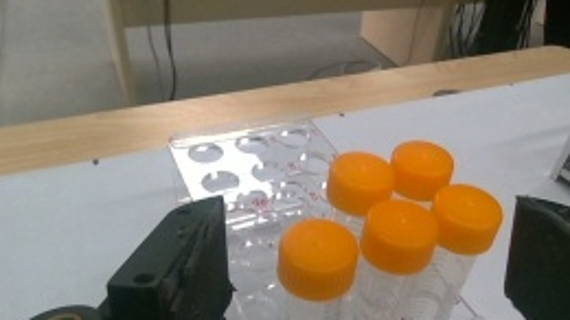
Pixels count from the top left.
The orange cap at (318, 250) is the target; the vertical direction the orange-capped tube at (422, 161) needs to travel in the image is down.
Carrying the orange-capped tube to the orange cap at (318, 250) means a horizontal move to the left in the frame.
